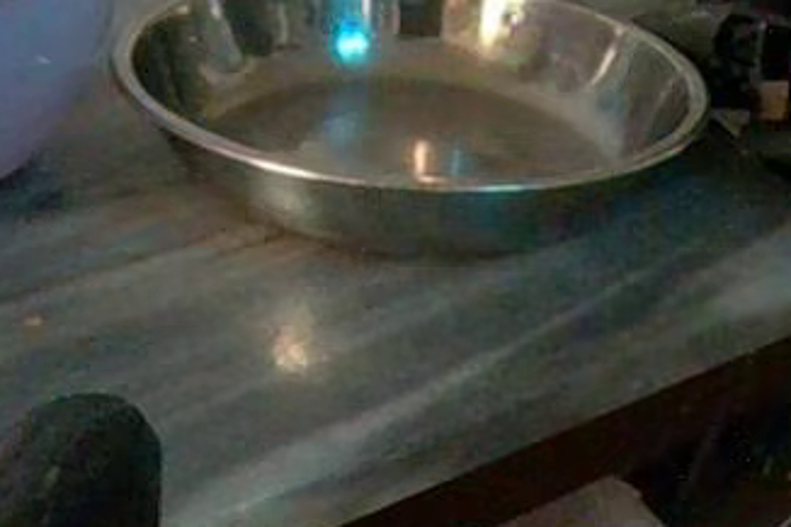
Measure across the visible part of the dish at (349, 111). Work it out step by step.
Physical span ≈ 14.0 cm
Edges: (140, 106), (705, 121)
Apparent span = sqrt((705 - 140)^2 + (121 - 106)^2) = 565 px
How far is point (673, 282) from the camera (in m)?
0.239
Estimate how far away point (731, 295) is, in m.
0.239
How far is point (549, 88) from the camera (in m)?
0.306
